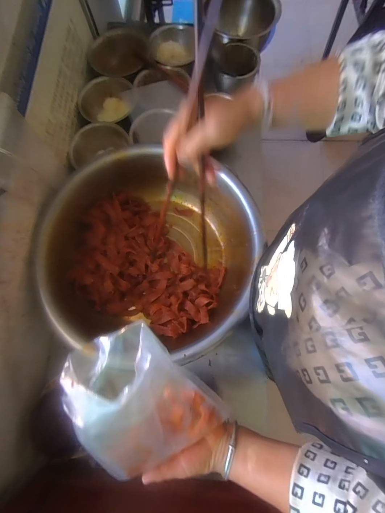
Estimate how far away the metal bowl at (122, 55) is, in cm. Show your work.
Opposite edges: (87, 52), (149, 52)
True span ≈ 23.4 cm
Span in the image = 149 - 87 = 62 px
Focal length ≈ 240 px
Distance from the camera = focal length * true span / span in the image = 240 * 23.4 / 62 = 90.6 cm
